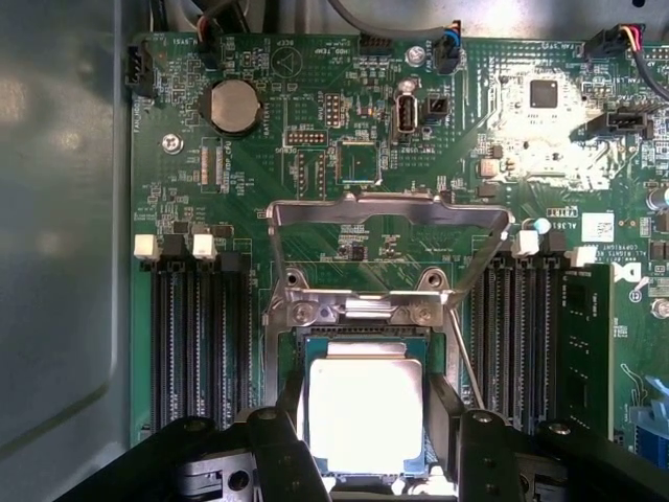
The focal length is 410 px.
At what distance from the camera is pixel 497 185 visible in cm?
16.3

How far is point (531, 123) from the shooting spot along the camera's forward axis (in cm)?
16.4

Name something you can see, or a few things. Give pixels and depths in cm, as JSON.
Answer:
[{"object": "motherboard", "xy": [355, 114], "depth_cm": 16.2}, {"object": "cpu", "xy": [365, 417], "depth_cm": 15.0}, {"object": "open socket", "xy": [361, 338], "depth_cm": 15.6}]

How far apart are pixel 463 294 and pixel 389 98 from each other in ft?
0.270

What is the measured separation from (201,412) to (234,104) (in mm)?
120

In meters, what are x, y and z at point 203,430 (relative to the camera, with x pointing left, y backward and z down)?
(0.030, -0.094, 0.040)

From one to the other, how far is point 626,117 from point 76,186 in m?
0.198

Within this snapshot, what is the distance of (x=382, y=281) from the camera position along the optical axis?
0.163m

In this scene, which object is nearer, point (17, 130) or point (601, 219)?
point (17, 130)

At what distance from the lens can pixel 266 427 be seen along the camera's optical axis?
0.095 m

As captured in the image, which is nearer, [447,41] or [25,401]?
[25,401]

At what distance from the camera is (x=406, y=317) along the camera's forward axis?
157 mm

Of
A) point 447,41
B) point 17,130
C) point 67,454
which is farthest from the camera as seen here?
point 447,41

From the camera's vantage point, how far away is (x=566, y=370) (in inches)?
6.09

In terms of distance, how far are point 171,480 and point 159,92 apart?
13.9cm

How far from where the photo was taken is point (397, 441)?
0.149 meters

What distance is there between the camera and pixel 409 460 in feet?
0.489

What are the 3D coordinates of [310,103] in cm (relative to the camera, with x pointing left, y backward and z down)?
(0.9, -16.2, -6.0)
